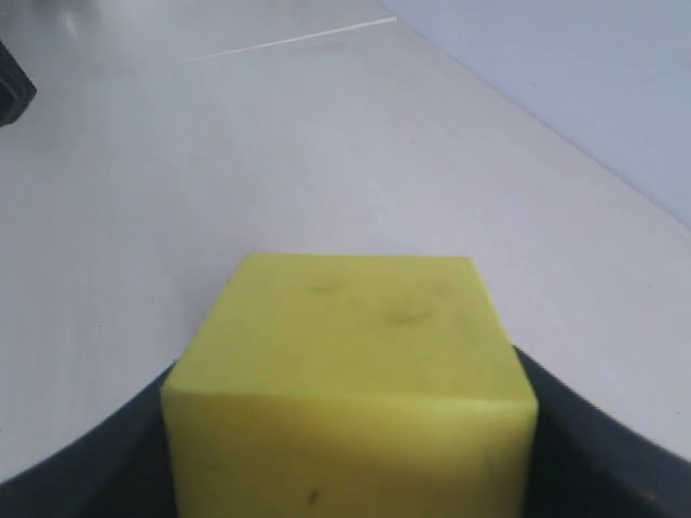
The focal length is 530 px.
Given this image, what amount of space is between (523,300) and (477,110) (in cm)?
30.4

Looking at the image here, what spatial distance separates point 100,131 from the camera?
0.642m

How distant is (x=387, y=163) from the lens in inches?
22.25

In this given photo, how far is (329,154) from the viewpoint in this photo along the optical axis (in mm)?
583

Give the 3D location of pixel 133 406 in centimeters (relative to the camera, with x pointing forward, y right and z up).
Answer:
(9.1, -3.6, -2.8)

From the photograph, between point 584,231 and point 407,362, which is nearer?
point 407,362

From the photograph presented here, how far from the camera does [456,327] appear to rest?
3.83 inches

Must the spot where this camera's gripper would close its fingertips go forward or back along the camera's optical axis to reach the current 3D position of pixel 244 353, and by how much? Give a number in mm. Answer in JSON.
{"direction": "back", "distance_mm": 31}

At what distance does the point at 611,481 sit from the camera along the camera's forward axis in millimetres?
67

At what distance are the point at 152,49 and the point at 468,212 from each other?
59.3 centimetres

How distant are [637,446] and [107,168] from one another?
1.951 ft

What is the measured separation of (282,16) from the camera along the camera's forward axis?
906mm

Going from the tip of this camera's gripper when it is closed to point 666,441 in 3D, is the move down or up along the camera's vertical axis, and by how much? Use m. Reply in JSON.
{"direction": "down", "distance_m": 0.088}

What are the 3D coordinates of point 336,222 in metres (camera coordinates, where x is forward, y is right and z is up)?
(0.494, -0.007, 0.014)

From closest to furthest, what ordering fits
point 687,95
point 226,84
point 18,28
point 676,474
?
point 676,474, point 687,95, point 226,84, point 18,28

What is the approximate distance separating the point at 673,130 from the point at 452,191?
0.195 meters

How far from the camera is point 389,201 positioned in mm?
516

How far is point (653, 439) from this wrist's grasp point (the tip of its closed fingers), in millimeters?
288

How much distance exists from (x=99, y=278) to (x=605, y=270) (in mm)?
417

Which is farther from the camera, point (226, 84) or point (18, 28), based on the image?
point (18, 28)

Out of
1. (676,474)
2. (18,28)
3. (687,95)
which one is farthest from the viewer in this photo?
(18,28)

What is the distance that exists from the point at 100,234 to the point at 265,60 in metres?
0.396

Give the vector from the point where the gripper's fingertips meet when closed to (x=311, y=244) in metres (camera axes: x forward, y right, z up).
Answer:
(0.352, -0.030, 0.028)

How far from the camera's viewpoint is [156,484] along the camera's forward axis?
3.30 inches

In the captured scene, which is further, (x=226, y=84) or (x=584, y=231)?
(x=226, y=84)

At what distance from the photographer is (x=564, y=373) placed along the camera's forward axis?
36.0cm

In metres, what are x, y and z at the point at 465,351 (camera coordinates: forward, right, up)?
(0.090, 0.021, -0.019)
